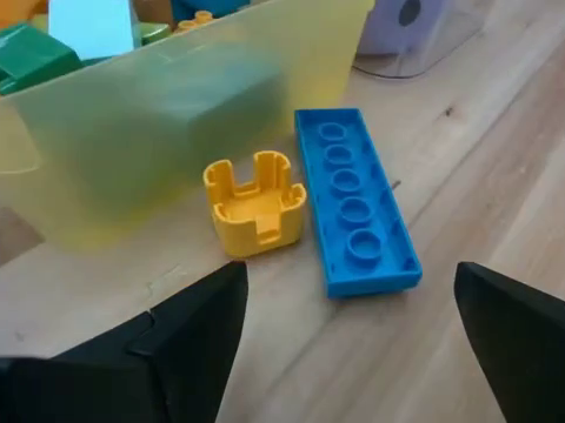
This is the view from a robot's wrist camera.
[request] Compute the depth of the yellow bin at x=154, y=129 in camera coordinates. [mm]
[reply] Maybe 131mm.
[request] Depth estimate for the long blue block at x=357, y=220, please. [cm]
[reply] Maybe 14.5cm.
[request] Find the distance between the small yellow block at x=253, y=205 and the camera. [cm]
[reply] 15.0cm from the camera.
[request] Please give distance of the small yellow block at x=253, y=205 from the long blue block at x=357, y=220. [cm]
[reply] Looks like 4.1cm.
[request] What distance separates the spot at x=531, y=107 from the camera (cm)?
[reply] I'd estimate 21.8cm.
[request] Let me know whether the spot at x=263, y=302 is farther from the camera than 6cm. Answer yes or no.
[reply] Yes
